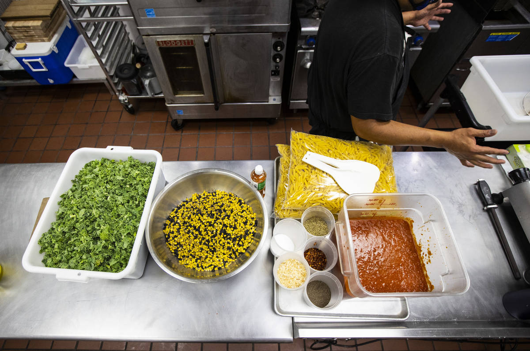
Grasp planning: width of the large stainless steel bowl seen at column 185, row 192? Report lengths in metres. 0.427 m
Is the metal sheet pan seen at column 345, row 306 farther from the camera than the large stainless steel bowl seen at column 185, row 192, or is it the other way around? the large stainless steel bowl
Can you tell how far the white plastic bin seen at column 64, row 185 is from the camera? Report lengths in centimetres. 107.6 cm
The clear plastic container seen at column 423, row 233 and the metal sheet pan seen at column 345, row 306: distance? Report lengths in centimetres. 35.5 cm
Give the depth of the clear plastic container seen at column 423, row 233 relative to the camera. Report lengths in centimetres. 104.9 cm
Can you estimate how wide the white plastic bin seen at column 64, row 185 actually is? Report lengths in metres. 0.366 m
